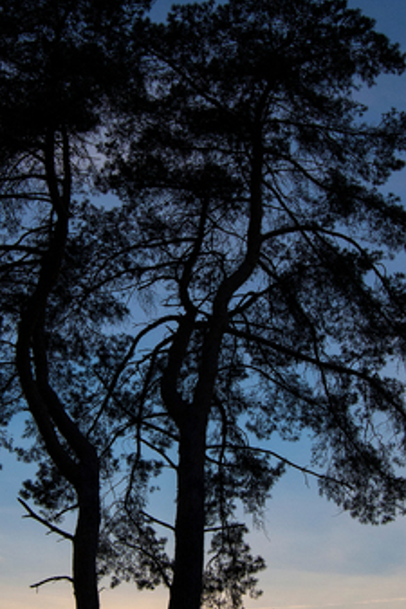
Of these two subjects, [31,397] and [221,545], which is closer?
[31,397]

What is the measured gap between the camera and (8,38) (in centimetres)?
1103

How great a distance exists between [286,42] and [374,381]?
17.1 ft

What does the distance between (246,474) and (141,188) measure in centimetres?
497

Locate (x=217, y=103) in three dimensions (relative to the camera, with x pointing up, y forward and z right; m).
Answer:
(3.07, 12.60, 0.22)

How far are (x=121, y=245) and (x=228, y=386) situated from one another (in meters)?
3.04

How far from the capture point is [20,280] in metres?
12.0

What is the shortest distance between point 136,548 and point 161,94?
721 cm

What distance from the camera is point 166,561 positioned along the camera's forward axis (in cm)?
1250

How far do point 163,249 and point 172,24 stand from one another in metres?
3.38

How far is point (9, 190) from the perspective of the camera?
460 inches

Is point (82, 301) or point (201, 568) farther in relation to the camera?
point (82, 301)

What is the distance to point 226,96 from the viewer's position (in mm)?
12612

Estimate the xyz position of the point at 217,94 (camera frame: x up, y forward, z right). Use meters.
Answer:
(3.22, 12.67, 0.22)

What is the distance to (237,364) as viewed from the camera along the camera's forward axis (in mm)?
13551

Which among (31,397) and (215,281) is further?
(215,281)

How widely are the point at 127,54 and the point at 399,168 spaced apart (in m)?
4.45

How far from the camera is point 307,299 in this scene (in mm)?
13127

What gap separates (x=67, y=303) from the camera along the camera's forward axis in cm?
1260

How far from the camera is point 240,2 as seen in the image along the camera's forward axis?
12258 mm

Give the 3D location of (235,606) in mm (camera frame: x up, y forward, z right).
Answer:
(-4907, 12673, 534)
